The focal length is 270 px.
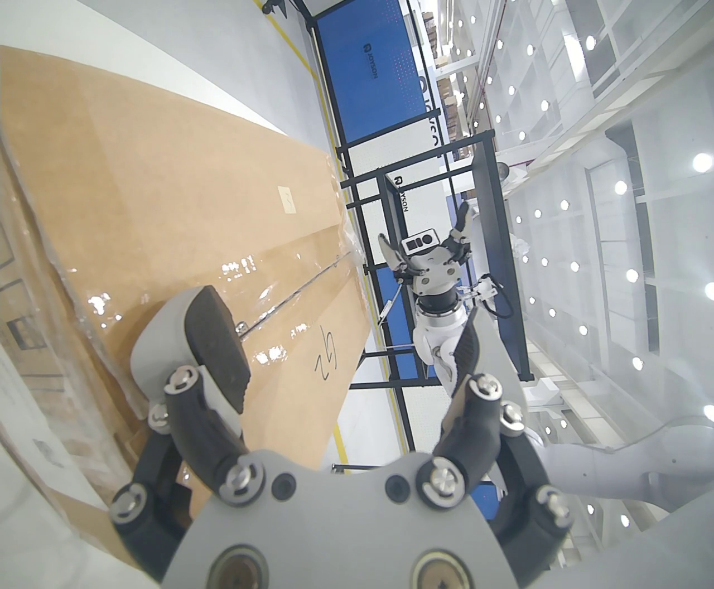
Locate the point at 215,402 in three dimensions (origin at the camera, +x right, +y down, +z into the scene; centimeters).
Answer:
(-3.7, 3.0, 7.7)

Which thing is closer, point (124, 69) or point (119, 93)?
point (119, 93)

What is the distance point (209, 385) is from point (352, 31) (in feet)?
12.82

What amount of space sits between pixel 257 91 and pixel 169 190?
2.11 meters

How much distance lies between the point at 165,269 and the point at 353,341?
0.26 metres

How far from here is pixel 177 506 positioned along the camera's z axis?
69mm

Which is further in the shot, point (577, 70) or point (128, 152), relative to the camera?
point (577, 70)

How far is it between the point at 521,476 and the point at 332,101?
144.75 inches

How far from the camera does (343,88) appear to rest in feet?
9.38

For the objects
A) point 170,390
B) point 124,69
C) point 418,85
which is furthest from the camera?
point 418,85

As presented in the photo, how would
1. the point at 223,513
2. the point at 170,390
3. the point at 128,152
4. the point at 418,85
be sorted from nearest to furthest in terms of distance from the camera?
the point at 223,513 → the point at 170,390 → the point at 128,152 → the point at 418,85

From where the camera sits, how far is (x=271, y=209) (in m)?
0.22

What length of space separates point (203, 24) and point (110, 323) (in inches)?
78.14

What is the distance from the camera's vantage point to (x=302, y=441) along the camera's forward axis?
8.45 inches

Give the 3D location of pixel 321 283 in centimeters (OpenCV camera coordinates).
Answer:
(-2.1, -1.8, 29.2)

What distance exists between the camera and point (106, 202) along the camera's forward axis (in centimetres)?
10.5

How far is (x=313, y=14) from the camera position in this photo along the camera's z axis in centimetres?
275.2

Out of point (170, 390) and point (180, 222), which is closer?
point (170, 390)

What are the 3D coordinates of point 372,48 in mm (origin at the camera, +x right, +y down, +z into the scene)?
(327, -2640, 2673)

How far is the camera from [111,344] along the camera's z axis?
9.4cm

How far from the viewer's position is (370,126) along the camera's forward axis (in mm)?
2861

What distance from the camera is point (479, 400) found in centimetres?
7.6

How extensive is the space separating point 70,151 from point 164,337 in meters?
0.09
